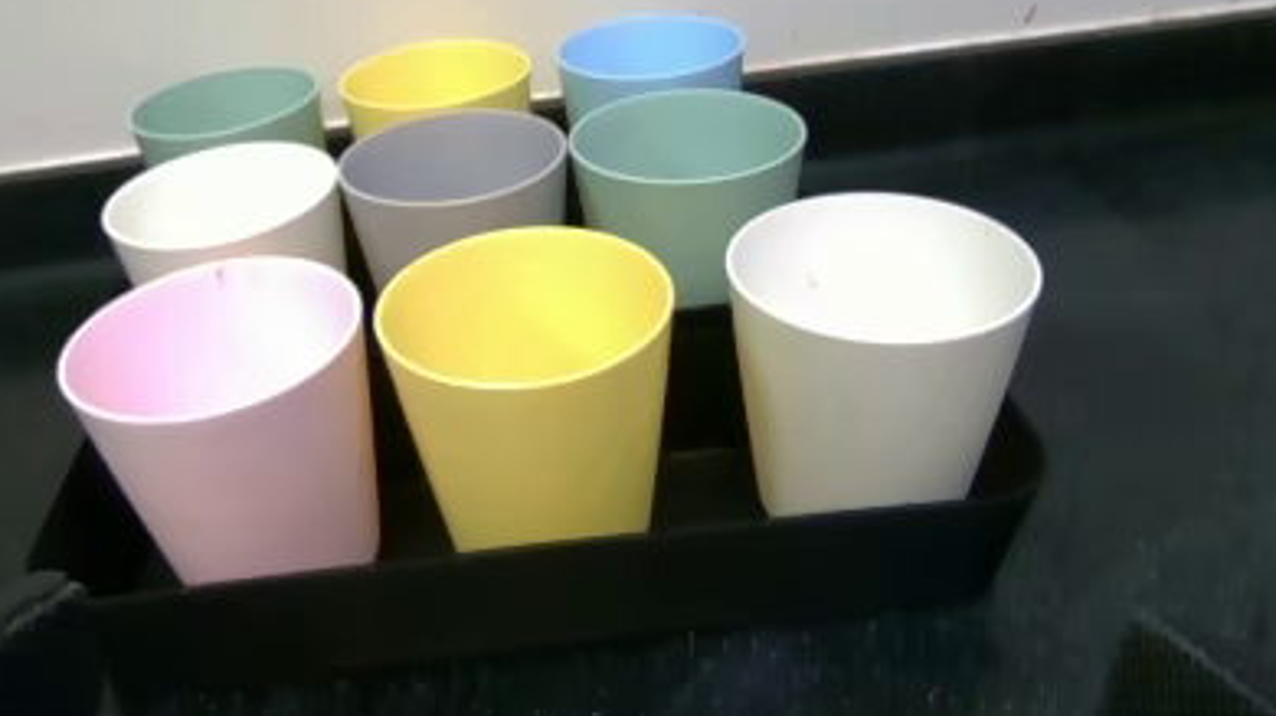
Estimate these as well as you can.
<question>If every pixel's x is replaced by the image width minus x, which side of the pink cup at x=220, y=367 does the yellow cup at x=525, y=315 land on, right or left?</question>
<answer>left</answer>
<question>Once the image is turned upside down by a half-turn rotation, is the pink cup at x=220, y=367 on the right or left of the yellow cup at x=525, y=315?</question>
<answer>right</answer>
<question>A card covers exactly one half of the image, right or left. Which half must it be if the white cup at x=881, y=282 is hidden?</question>
<answer>right</answer>
